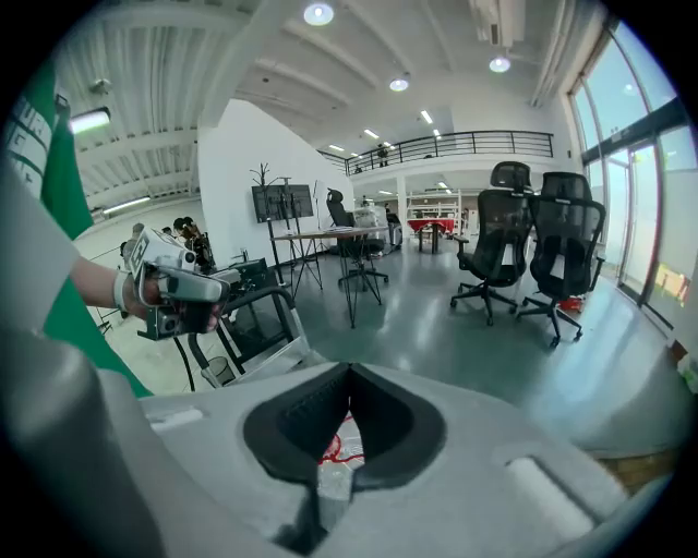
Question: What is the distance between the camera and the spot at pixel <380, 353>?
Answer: About 39.9 in

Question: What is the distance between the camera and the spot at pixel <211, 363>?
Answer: About 40.5 in

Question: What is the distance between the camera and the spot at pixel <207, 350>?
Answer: About 59.3 in

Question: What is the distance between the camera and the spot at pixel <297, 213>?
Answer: About 122.5 in

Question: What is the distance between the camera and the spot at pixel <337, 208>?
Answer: About 76.0 in

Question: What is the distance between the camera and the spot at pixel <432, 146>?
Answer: About 168.4 in

